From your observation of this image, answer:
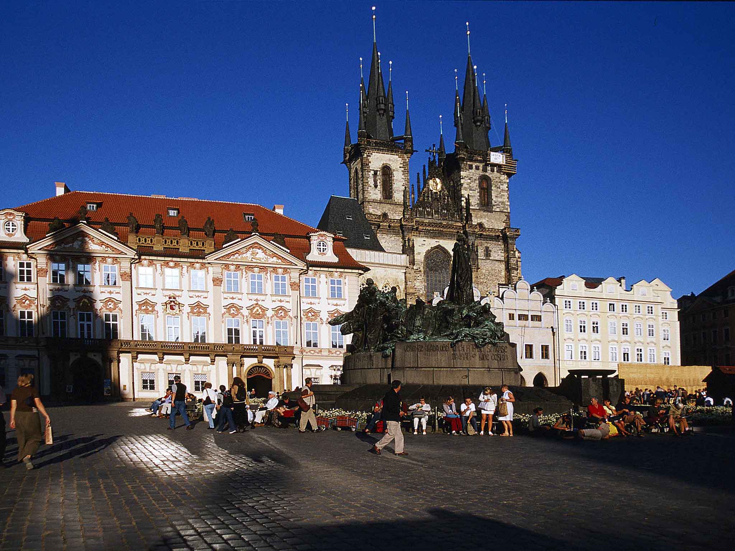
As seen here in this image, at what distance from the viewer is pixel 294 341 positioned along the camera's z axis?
53.8 metres

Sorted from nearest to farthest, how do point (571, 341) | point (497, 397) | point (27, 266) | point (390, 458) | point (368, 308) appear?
point (390, 458) → point (497, 397) → point (368, 308) → point (27, 266) → point (571, 341)

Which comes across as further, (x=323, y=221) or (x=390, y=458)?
(x=323, y=221)

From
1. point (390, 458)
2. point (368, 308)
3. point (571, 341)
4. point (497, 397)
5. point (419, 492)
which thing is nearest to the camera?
point (419, 492)

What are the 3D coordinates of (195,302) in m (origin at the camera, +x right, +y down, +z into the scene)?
(-10.35, 1.63, 52.25)

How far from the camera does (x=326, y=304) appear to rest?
5488cm

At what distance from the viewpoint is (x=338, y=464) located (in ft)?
45.4

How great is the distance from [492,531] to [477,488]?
276 centimetres

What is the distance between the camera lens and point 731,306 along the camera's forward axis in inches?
2997

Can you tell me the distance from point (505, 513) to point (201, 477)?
479cm

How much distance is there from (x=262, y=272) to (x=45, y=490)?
141ft

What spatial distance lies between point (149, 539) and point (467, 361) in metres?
16.4

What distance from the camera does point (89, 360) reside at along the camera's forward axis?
162 feet

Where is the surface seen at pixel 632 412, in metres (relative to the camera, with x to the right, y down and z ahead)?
(6.49, 3.36, 21.27)

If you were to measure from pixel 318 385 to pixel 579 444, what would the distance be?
1011 centimetres

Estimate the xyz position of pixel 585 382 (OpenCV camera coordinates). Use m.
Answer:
(6.38, 3.12, 25.33)

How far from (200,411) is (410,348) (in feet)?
31.4

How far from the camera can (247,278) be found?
53500 mm

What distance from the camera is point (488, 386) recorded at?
23.3m

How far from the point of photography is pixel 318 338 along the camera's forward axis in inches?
2138

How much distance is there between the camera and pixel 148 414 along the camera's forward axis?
30.6 m

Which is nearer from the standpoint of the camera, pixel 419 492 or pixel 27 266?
pixel 419 492

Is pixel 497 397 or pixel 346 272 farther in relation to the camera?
pixel 346 272
